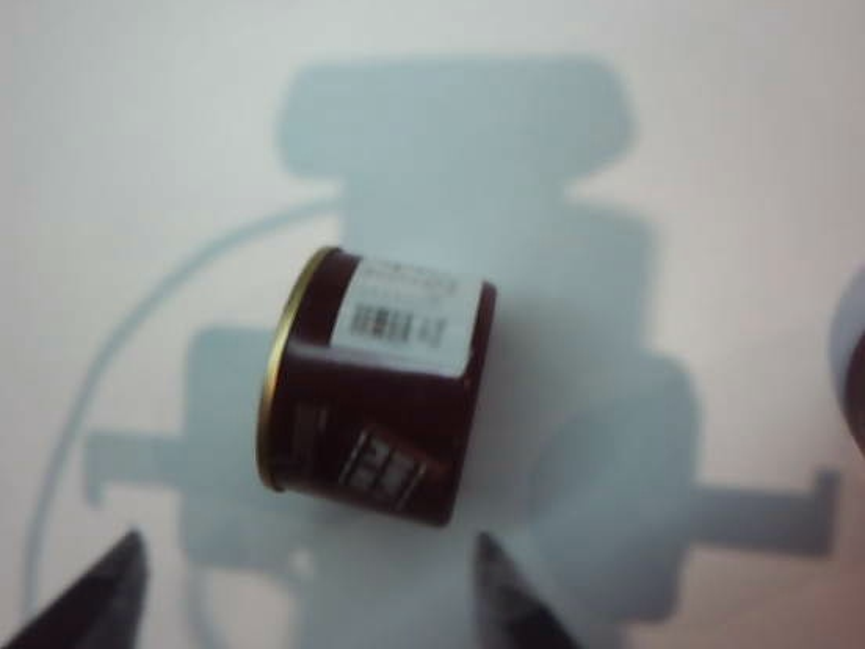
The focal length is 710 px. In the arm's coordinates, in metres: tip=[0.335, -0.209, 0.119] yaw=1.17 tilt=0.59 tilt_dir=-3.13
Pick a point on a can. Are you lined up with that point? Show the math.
Can: at (375, 362)
Going straight down, the gripper lands at: (376, 489)
Offset right in the picture: about 0.001 m
Offset up in the picture: about 0.024 m
Picture right, in the arm's axes = (cos(yaw), sin(yaw)) = (cos(1.17), sin(1.17)) = (0.390, 0.921)
Picture up, in the arm's axes = (-sin(yaw), cos(yaw)) = (-0.921, 0.390)
Move = offset right * picture right + offset up * picture up = 0.001 * (0.390, 0.921) + 0.024 * (-0.921, 0.390) = (-0.022, 0.010) m
New position = tip + move = (0.335, -0.209) + (-0.022, 0.010) = (0.313, -0.199) m
Length of the move = sqrt((-0.022)^2 + 0.010^2) = 0.024 m
Lined up (within 0.02 m)? 0.024 >= 0.02, so no
